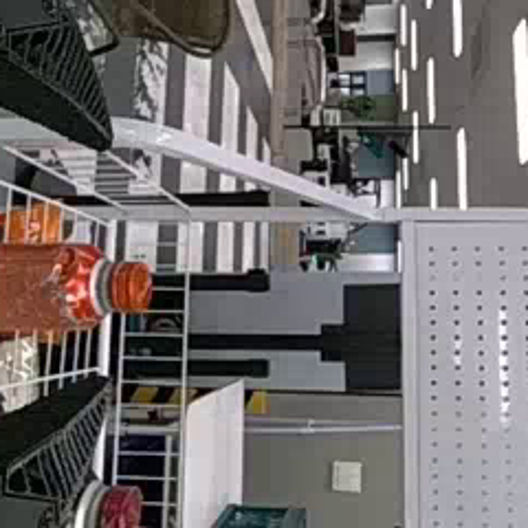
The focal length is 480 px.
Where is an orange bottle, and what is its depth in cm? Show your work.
Location: (45, 287)
Edge pixels: (50, 245), (50, 331)
Apparent span = 331 - 245 = 86 px
Actual span ≈ 6.1 cm
Distance = focal length · actual span / apparent span = 480 · 6.1 / 86 = 34.0 cm
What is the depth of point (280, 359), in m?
2.137
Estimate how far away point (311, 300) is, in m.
2.149
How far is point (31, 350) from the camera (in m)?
0.547
